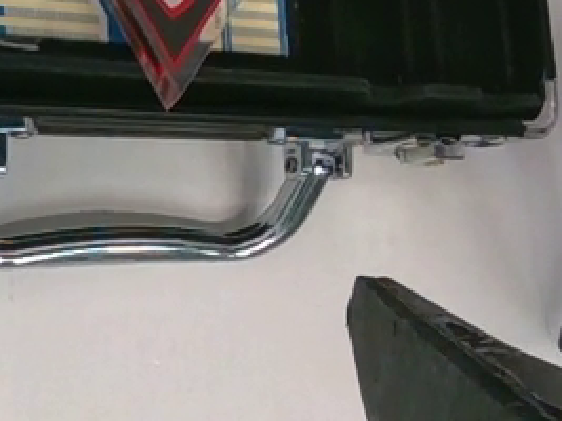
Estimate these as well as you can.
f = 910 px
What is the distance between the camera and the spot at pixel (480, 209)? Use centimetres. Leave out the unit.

34.6

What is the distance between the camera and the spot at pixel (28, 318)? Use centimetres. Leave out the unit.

24.1

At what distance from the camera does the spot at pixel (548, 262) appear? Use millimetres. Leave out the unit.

363

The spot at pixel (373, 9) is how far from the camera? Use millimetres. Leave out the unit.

295

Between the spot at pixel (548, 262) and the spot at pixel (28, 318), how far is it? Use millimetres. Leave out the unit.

206

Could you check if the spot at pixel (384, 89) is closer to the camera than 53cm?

yep

